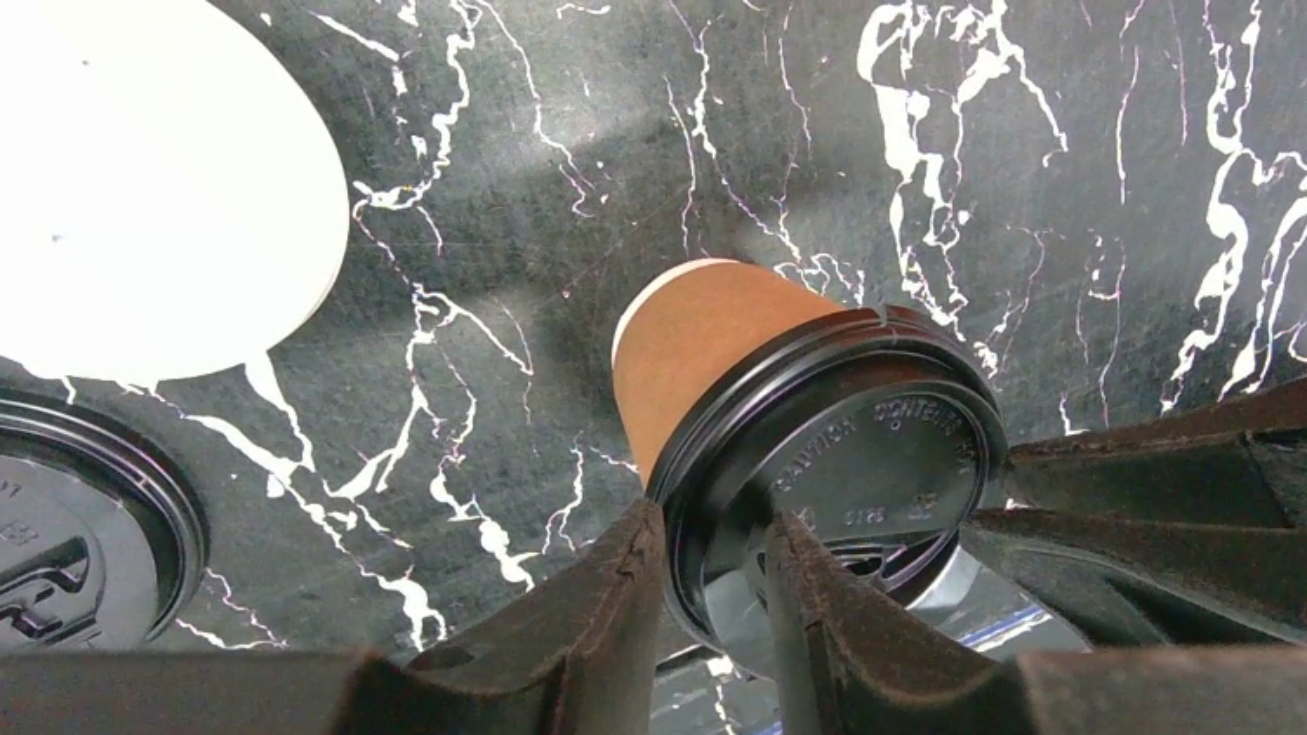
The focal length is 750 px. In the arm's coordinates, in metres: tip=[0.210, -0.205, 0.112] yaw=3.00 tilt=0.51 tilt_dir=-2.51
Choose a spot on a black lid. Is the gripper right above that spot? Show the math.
Black lid: at (842, 433)
Going straight down, the gripper lands at: (711, 513)
Gap right in the picture ~ 0.025 m
Gap up in the picture ~ 0.017 m
Picture right, in the arm's axes = (cos(yaw), sin(yaw)) = (cos(3.00), sin(3.00)) = (-0.990, 0.141)
Picture up, in the arm's axes = (-sin(yaw), cos(yaw)) = (-0.141, -0.990)
Move = gap right * picture right + gap up * picture up = 0.025 * (-0.990, 0.141) + 0.017 * (-0.141, -0.990) = (-0.027, -0.013) m
Target = tip + move = (0.210, -0.205) + (-0.027, -0.013) = (0.183, -0.218) m
Length of the move = sqrt((-0.027)**2 + (-0.013)**2) = 0.030 m
Lined up (within 0.02 m)? 0.030 >= 0.02, so no
